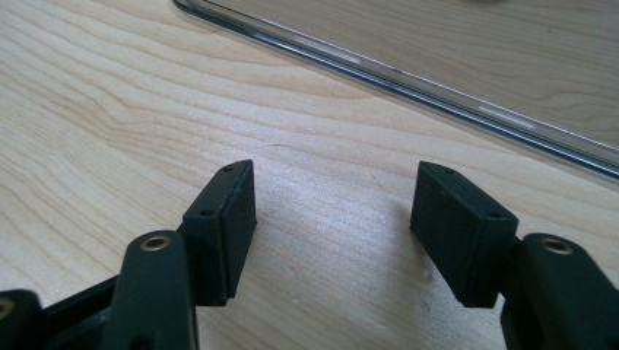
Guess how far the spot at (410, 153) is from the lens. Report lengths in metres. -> roughly 0.120 metres
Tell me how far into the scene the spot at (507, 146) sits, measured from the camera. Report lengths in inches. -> roughly 4.8 inches
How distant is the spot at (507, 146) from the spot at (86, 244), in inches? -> roughly 6.1 inches
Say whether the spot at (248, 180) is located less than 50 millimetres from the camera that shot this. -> nope
